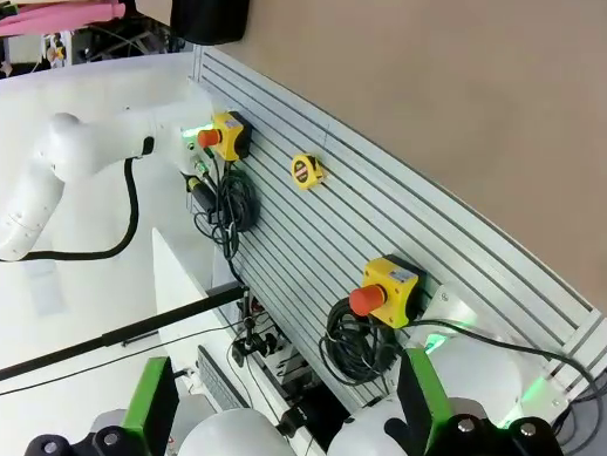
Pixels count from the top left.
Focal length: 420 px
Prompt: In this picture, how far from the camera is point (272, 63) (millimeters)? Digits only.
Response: 527

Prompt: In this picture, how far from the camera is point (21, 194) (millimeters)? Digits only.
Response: 769

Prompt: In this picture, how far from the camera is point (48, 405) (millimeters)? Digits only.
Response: 2049

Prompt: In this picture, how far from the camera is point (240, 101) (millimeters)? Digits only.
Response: 875

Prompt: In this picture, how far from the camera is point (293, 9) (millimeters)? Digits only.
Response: 463

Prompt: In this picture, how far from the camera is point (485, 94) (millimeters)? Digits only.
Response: 312

